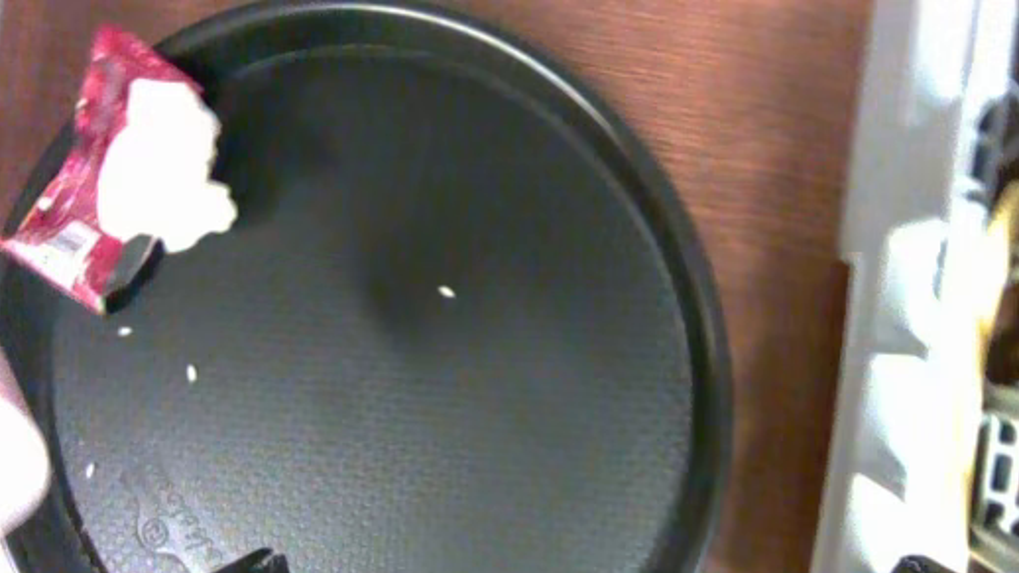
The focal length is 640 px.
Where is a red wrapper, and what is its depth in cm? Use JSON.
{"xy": [85, 262], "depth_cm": 30.0}
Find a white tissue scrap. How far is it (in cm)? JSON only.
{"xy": [164, 199], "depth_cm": 28.0}
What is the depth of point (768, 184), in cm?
27.3
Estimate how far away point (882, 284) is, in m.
0.209
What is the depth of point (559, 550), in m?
0.286
